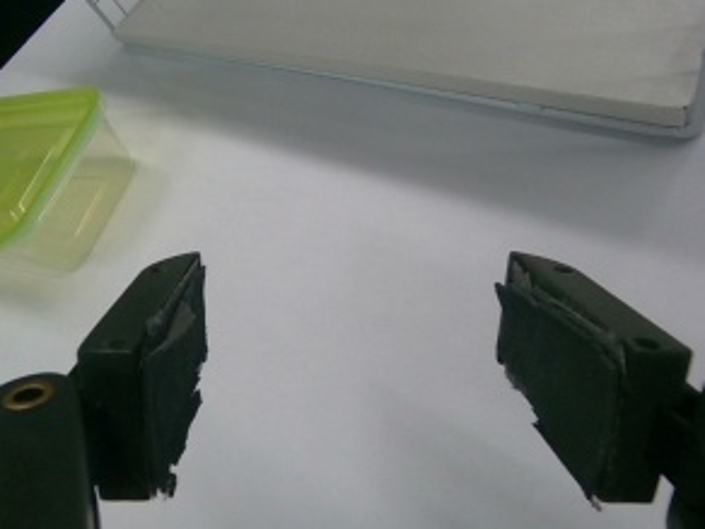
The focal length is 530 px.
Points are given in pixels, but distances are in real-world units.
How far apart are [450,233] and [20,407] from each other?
172 mm

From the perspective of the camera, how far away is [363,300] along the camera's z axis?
0.210 meters

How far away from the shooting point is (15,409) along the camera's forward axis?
6.2 centimetres

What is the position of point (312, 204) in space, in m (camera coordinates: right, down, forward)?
(-0.019, -0.028, 0.246)

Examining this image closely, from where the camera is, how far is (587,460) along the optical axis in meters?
0.080

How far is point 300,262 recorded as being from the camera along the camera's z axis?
23.2 cm

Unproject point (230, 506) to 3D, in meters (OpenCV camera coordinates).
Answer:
(-0.045, 0.088, 0.187)

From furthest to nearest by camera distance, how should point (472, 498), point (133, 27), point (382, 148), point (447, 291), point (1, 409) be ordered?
1. point (133, 27)
2. point (382, 148)
3. point (447, 291)
4. point (472, 498)
5. point (1, 409)

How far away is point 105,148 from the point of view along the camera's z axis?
330mm

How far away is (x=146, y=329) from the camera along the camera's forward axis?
72mm

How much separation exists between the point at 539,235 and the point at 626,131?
0.053 metres

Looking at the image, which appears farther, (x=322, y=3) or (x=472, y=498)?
(x=322, y=3)

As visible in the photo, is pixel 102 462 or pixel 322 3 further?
pixel 322 3

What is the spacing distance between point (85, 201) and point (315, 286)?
183mm

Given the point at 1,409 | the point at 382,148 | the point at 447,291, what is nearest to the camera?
the point at 1,409

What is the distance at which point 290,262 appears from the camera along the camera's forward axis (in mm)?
234

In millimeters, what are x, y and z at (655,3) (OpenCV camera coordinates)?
(117, -101, 212)

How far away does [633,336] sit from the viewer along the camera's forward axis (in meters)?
0.074

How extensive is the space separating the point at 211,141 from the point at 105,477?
255 mm

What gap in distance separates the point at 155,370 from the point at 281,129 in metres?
0.228

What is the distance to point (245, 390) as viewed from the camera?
8.23 inches

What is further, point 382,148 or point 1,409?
point 382,148

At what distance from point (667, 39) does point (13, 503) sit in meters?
0.238
